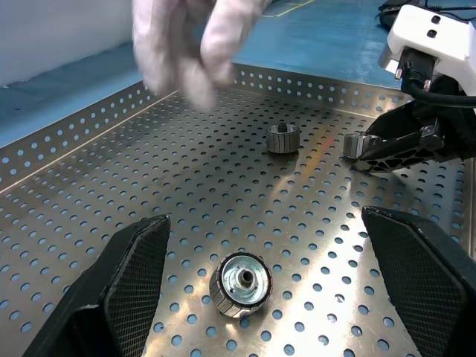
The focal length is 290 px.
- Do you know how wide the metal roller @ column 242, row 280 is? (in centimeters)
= 4.1
